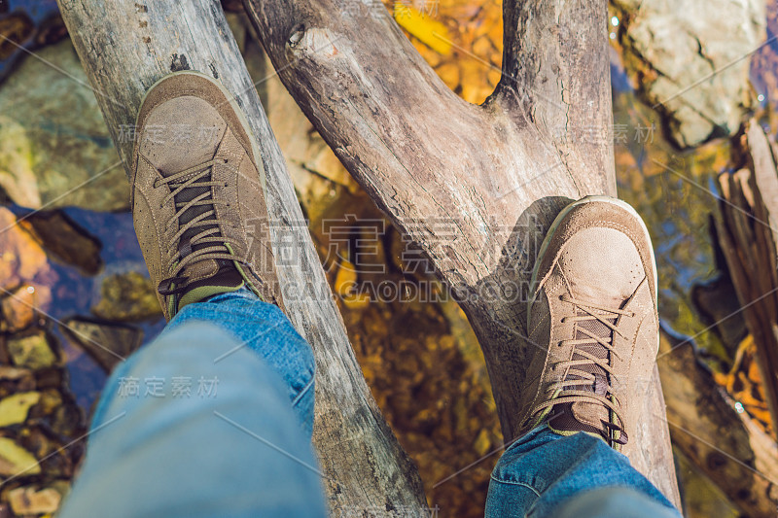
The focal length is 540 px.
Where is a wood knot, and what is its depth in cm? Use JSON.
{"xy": [311, 43], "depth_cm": 44.9}
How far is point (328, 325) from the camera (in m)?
0.484
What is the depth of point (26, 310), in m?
0.643
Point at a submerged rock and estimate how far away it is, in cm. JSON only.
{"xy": [104, 340], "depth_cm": 65.7}
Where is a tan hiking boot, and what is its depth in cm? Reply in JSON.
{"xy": [591, 323], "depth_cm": 49.1}
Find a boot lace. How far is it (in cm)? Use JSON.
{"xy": [587, 364], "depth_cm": 48.4}
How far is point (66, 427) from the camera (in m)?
0.659
